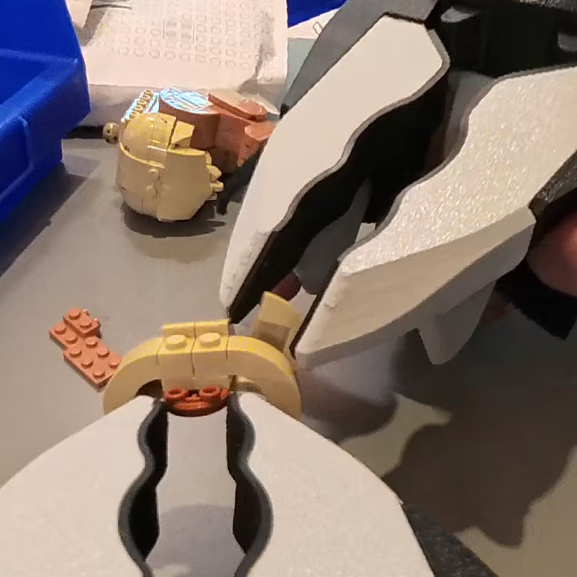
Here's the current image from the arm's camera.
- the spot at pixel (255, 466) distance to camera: 9.8 centimeters
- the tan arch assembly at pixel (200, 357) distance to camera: 13.5 centimeters
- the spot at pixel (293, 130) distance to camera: 17.3 centimeters
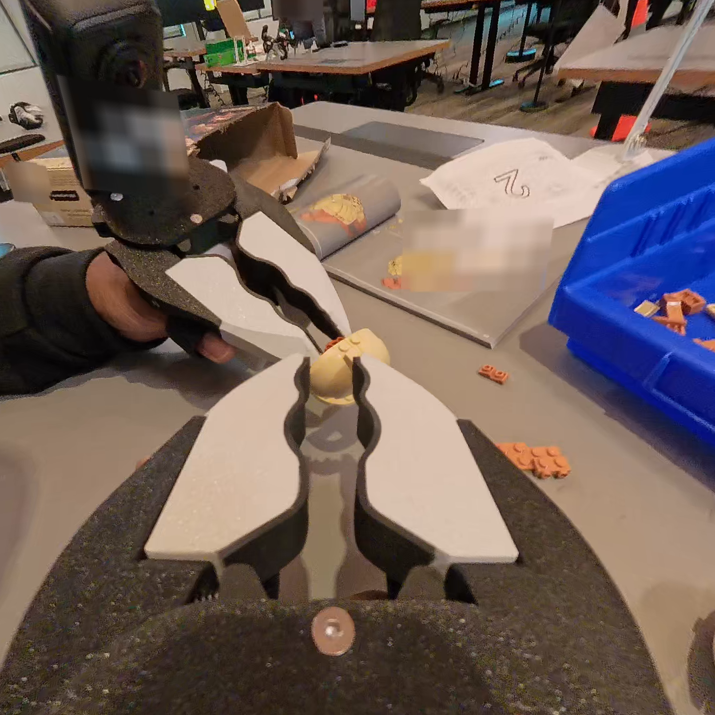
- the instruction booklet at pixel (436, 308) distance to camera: 29.3 centimeters
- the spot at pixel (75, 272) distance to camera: 22.2 centimeters
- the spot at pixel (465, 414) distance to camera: 22.2 centimeters
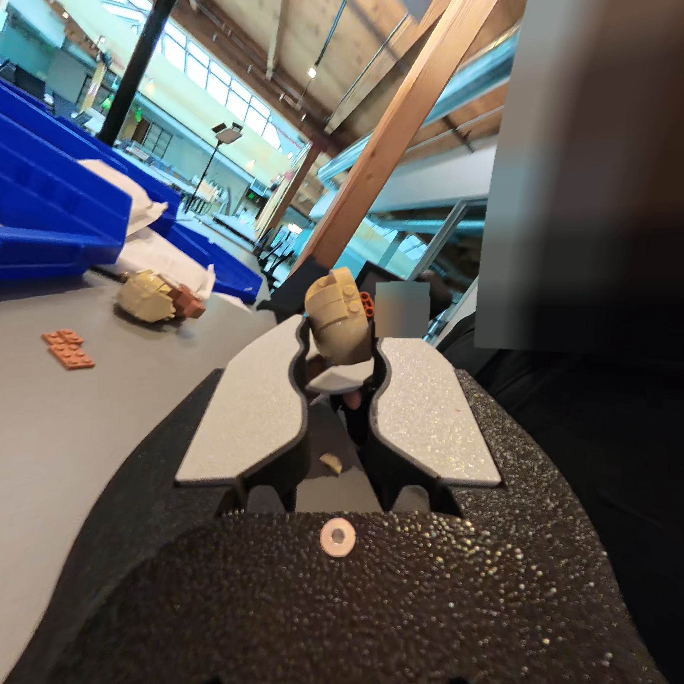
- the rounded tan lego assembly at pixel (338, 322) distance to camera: 12.2 centimeters
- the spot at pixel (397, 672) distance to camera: 3.6 centimeters
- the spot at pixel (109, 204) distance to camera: 30.8 centimeters
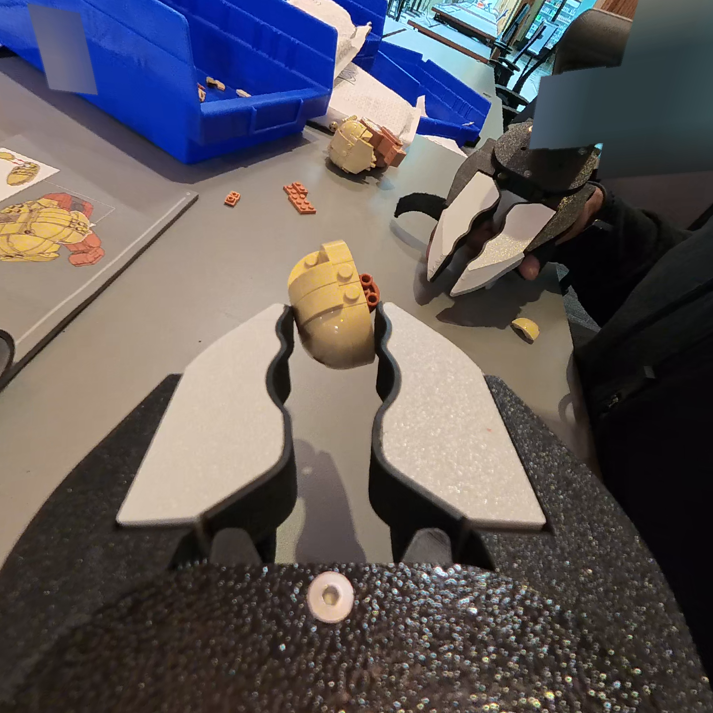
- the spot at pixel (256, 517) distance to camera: 7.0 centimeters
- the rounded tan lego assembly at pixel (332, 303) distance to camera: 12.0 centimeters
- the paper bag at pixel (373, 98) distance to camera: 47.3 centimeters
